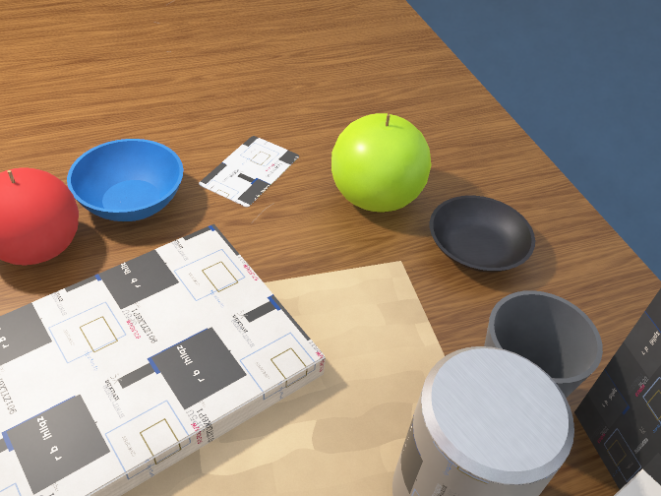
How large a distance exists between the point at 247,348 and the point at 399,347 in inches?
4.39

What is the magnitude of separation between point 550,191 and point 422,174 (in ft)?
0.49

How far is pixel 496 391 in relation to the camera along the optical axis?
0.32 m

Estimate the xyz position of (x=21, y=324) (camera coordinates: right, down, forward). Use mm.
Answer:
(-208, 51, 429)

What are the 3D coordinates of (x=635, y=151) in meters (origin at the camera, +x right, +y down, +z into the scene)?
(0.910, -0.289, 1.934)

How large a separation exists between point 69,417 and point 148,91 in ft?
1.26

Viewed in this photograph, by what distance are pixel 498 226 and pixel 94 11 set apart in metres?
0.55

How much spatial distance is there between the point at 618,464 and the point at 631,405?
0.05 metres

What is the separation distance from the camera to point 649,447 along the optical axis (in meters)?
0.37

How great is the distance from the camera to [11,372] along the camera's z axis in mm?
404

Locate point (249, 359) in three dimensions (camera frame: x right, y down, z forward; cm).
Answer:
(-5.3, 7.4, 42.3)

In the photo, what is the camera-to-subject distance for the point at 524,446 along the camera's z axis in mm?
299

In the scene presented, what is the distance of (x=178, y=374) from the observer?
41.2 centimetres

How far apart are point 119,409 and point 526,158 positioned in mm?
437

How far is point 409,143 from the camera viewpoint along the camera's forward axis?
1.681 ft

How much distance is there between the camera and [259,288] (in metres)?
0.46

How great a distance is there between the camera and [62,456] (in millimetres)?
369

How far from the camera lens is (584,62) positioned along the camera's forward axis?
7.450ft
